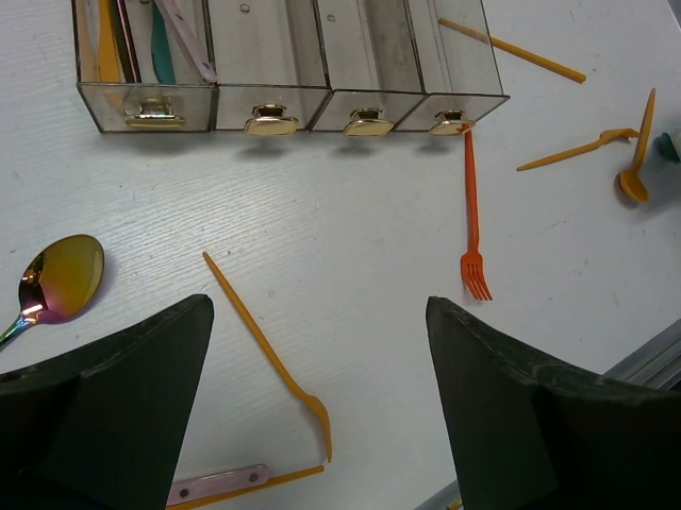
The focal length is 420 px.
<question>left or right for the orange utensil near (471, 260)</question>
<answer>Right.</answer>
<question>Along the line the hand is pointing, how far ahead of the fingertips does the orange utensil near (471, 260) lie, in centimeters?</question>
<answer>I'd say 16.0 centimeters.</answer>
